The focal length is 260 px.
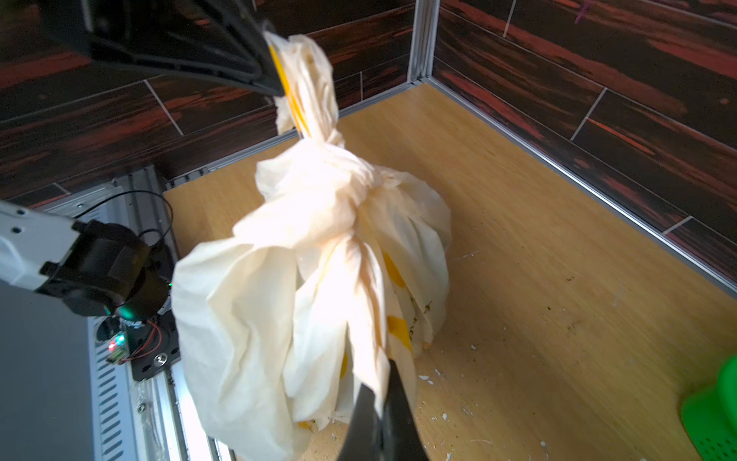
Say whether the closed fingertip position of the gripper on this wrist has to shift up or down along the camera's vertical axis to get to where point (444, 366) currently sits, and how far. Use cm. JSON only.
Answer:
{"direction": "down", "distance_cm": 12.4}

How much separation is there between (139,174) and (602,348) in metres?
0.882

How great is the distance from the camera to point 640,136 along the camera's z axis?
1.431ft

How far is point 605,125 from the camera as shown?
47.2 centimetres

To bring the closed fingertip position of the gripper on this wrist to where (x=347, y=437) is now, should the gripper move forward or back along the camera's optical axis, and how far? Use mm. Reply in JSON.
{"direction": "back", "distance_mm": 27}

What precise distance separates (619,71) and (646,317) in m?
0.365

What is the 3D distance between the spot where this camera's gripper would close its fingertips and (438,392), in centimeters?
29.2

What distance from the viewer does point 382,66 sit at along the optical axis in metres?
0.731

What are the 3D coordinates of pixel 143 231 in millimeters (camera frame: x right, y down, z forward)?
(-411, 6, 460)

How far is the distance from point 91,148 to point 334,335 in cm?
67.6

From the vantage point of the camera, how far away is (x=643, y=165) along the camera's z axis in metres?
0.450

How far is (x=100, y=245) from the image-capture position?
288 millimetres

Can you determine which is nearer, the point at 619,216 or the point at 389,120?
the point at 619,216

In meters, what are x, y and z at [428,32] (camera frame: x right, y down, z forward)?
(0.151, -0.498, 0.701)

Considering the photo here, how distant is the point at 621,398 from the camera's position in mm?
328

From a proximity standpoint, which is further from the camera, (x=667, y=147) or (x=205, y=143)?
(x=205, y=143)

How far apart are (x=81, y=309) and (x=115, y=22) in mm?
334

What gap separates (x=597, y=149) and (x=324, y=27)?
0.616 metres

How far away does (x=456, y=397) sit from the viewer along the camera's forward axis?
13.02 inches

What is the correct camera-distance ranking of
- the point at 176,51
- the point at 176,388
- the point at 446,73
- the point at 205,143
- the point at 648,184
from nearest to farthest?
the point at 176,51
the point at 176,388
the point at 648,184
the point at 205,143
the point at 446,73

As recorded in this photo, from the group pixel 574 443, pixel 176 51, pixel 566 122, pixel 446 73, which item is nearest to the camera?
pixel 176 51

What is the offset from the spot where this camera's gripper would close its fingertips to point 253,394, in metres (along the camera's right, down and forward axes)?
(-0.060, 0.019, 0.023)

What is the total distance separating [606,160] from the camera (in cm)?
49.5

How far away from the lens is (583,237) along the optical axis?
459 millimetres

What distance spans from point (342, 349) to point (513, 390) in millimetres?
336

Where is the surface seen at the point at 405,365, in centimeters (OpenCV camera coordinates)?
(1.3, 5.1, 10.4)

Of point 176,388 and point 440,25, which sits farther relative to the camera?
point 440,25
